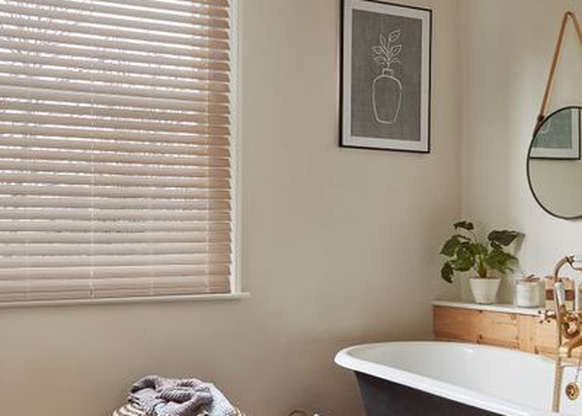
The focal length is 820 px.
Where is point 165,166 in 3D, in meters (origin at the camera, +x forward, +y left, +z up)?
(3.33, 0.51, 0.17)

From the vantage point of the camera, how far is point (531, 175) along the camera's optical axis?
3422 mm

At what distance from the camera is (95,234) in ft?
10.5

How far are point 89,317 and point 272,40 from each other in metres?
1.38

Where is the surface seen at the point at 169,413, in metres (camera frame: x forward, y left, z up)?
(2.74, 0.40, -0.69)

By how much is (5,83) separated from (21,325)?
0.89 m

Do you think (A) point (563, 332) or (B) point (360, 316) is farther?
(B) point (360, 316)

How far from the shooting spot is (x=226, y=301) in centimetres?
339

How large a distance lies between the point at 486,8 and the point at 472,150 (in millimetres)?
663

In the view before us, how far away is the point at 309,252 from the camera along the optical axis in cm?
356

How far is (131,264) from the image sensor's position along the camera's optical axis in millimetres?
3257

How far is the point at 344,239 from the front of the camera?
363cm

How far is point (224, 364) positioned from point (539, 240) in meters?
1.42

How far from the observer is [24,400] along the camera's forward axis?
10.0 feet

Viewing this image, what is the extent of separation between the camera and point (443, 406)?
2.63 meters

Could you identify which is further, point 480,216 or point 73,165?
point 480,216

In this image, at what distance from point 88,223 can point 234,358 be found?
32.0 inches

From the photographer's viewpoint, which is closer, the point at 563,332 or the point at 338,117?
the point at 563,332

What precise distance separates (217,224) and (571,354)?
1.48 metres

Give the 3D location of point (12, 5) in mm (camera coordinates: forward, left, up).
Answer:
(3102, 1032, 753)

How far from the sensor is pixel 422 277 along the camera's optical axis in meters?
3.80
